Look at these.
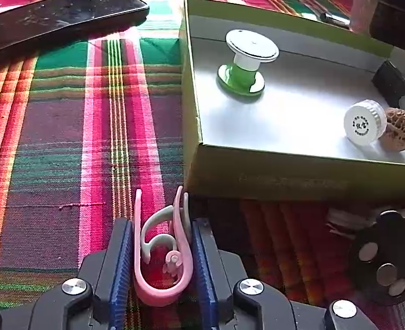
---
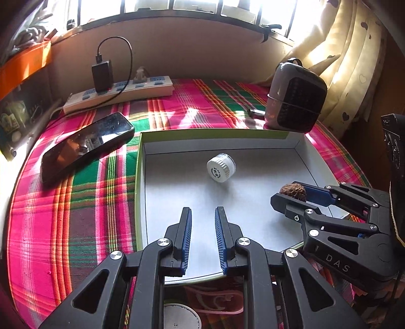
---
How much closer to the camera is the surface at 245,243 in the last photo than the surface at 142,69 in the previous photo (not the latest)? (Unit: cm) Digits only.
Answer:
12.2
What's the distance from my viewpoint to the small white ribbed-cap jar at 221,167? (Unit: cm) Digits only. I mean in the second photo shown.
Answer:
15.2
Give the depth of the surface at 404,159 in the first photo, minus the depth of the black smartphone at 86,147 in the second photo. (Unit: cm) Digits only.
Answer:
2.6
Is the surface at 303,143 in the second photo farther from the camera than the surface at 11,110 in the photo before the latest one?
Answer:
yes
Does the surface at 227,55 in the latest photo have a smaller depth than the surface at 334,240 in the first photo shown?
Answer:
no
